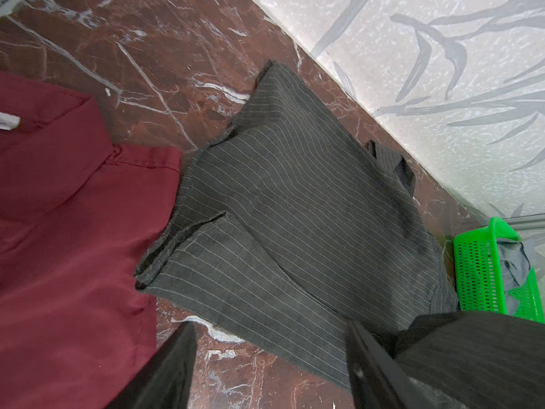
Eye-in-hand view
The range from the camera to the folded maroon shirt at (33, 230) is 0.18 meters.
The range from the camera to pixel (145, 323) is 0.22 meters.
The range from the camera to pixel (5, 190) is 0.16 meters.
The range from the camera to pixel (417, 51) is 0.43 meters.
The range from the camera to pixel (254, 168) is 0.30 meters.
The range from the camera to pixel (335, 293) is 0.36 meters.
